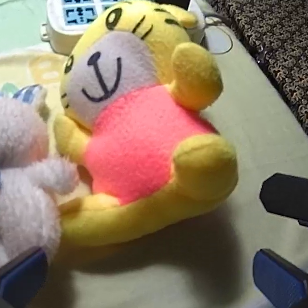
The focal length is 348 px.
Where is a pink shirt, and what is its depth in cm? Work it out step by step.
Position in the image: (138, 133)
Endpoints: (94, 191), (178, 103)
Size in the image = sqrt((178 - 94)**2 + (191 - 103)**2) = 122 px
Real size ~ 8.0 cm
Distance from the camera = focal length * real size / size in the image = 348 * 8.0 / 122 = 22.8 cm
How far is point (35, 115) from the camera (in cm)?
21.6
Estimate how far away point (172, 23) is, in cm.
21.8
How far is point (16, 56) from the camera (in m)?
0.32
